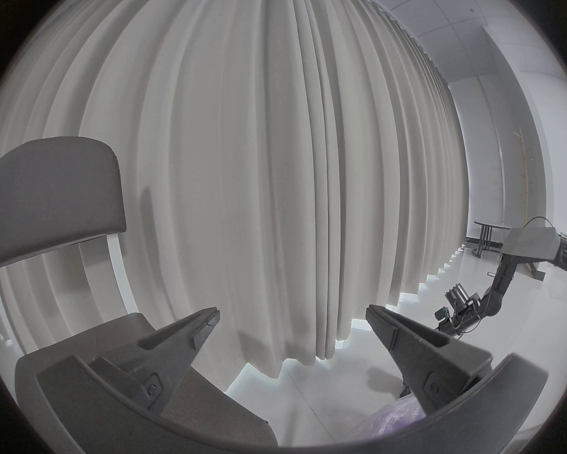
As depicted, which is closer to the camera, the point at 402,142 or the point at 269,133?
the point at 269,133

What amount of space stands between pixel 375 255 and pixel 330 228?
0.367 meters

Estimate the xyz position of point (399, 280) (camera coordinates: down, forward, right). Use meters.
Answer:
(0.292, 0.721, 0.631)

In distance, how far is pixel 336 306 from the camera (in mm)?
495

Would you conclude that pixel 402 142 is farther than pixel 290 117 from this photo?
Yes

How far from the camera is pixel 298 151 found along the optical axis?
39.4cm

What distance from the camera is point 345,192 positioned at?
51.9cm

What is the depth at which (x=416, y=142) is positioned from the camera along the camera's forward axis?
0.699m

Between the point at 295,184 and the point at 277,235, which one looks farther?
the point at 277,235

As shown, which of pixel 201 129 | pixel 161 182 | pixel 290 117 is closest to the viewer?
pixel 161 182

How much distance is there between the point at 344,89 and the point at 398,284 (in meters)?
0.970

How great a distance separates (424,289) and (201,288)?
1.398 metres

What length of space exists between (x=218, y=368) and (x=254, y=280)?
1.130ft

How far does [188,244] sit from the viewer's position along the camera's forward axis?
338 mm

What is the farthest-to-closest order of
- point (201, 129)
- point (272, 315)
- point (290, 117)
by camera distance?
point (272, 315) → point (290, 117) → point (201, 129)

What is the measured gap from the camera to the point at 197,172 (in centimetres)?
34.8

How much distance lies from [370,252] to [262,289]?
0.504 m

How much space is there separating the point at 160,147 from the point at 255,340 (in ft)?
1.929

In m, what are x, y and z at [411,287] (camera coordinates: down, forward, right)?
(0.396, 0.826, 0.845)

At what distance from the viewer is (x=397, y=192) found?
0.584 metres

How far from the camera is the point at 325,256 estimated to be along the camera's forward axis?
0.447 m

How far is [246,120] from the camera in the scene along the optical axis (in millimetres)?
339

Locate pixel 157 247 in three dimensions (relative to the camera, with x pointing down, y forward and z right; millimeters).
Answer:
(51, 345, -325)
